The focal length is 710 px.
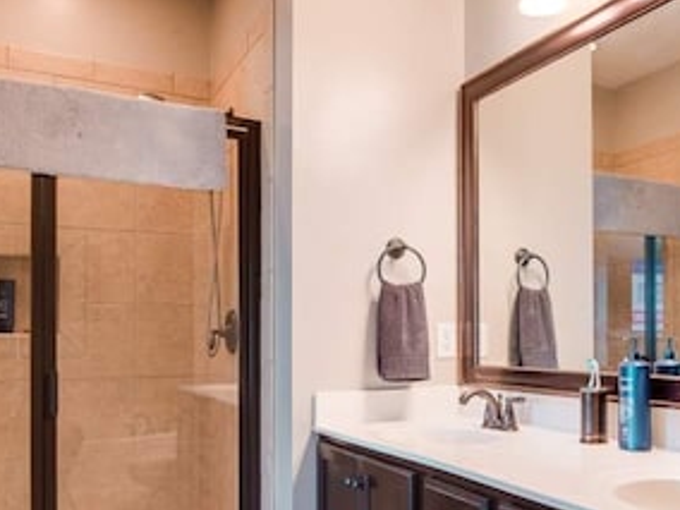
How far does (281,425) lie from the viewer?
226 centimetres

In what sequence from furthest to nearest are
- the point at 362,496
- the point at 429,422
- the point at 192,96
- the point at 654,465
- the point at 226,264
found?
the point at 192,96 > the point at 226,264 > the point at 429,422 > the point at 362,496 > the point at 654,465

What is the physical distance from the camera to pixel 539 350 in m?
2.11

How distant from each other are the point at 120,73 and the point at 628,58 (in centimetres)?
226

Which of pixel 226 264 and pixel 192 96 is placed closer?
pixel 226 264

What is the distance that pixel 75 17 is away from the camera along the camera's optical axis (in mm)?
3325

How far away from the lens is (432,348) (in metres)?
2.40

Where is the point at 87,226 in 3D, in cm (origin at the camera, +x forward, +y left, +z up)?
(279, 86, 8)

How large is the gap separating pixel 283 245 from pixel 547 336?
34.3 inches

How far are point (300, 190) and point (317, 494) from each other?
945 mm

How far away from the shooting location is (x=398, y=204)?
95.0 inches

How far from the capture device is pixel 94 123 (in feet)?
7.70

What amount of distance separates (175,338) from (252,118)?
37.4 inches

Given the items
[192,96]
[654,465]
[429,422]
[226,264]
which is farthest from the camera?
[192,96]

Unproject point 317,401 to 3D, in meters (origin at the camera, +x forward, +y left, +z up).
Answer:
(2.23, 0.06, -0.46)

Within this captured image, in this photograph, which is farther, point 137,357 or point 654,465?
point 137,357

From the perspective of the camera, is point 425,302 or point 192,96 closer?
point 425,302

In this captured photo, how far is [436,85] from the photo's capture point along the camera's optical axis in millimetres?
2528

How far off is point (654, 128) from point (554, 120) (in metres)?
0.41

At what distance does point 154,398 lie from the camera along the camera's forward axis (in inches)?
117

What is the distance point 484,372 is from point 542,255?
1.47 ft

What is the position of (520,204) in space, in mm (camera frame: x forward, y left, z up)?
(2247, -585, 159)

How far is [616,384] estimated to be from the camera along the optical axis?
1778 mm
